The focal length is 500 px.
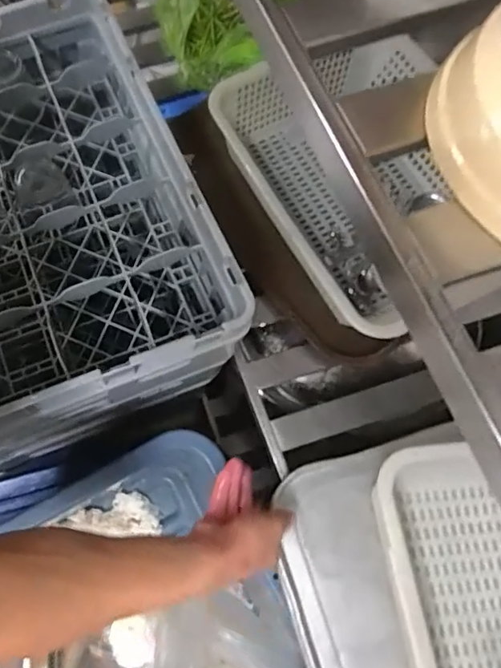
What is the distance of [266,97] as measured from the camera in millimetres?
735

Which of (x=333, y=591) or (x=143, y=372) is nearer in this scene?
(x=143, y=372)

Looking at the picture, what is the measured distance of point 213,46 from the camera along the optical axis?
2.522 feet

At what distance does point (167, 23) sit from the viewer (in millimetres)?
776

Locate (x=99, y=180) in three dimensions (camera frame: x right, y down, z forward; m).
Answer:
(-0.214, -0.214, 0.640)

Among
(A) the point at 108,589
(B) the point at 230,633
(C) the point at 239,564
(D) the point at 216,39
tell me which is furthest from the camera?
(D) the point at 216,39

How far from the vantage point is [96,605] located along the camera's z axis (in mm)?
388

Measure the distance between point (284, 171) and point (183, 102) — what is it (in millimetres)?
206

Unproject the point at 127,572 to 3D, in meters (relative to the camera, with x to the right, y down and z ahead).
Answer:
(-0.107, 0.187, 0.411)

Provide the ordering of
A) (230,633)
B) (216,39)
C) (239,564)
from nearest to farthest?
1. (239,564)
2. (230,633)
3. (216,39)

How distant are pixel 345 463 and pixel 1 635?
1.374 feet

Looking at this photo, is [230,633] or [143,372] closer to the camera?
[143,372]

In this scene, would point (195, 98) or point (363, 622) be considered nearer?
point (363, 622)

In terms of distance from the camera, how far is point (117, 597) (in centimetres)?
40.0

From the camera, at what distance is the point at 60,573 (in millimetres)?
382

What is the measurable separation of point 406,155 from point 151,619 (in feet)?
2.119

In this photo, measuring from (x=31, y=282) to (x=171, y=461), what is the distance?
0.377 m

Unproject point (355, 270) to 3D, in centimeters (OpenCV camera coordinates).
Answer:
(12.7, -9.6, 75.8)

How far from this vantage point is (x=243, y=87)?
2.219 ft

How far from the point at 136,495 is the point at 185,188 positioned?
492 millimetres

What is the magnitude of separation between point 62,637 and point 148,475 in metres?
0.436

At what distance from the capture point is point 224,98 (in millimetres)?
660

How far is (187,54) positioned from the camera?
794 millimetres
